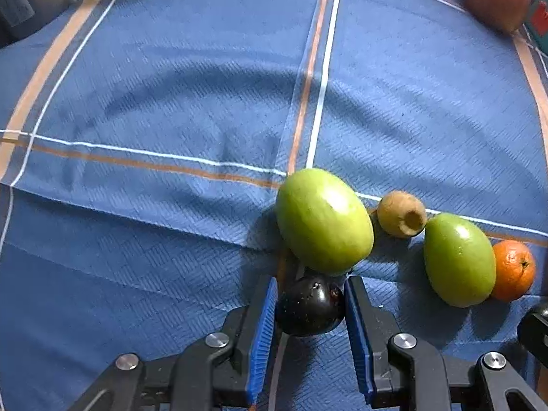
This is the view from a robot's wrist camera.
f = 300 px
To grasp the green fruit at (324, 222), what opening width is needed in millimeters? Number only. 36
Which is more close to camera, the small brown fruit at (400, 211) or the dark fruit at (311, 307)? dark fruit
